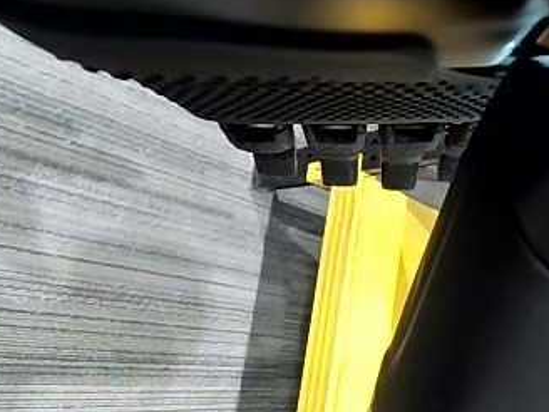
The range from the camera to point x=9, y=381 is 21.3 in.
The distance from the camera to point x=189, y=200 is 25.5 in.
distance from point x=496, y=382 to point x=4, y=113 is roughly 22.7 in
